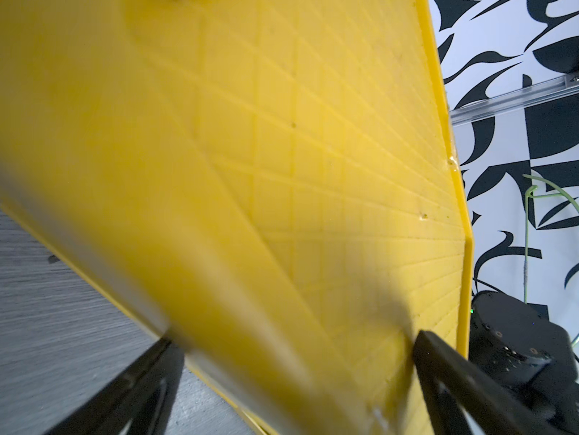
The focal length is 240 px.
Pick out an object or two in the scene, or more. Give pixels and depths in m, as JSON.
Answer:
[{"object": "yellow box", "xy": [279, 169], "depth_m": 0.050}]

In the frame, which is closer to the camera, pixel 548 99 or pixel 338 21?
pixel 338 21

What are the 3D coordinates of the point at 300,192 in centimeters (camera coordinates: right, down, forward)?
(0.2, -0.5, 5.3)

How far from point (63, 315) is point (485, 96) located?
905 millimetres

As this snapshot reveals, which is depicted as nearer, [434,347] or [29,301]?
[434,347]

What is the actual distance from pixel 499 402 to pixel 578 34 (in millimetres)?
725

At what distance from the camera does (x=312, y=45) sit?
0.057 m

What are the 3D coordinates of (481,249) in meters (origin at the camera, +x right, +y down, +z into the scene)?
(0.526, 0.082, 0.658)

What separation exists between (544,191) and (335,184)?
802mm

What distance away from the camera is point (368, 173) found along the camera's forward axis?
0.242 ft

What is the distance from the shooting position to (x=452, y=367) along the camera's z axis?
7.3cm

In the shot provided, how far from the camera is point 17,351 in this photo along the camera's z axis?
0.167 meters

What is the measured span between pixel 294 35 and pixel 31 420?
0.876 ft

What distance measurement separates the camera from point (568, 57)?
494 mm

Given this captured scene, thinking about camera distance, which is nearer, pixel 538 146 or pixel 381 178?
pixel 381 178

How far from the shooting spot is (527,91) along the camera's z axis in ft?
1.930

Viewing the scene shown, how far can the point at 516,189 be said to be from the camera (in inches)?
24.13

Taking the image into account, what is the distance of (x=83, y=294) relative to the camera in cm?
19.2
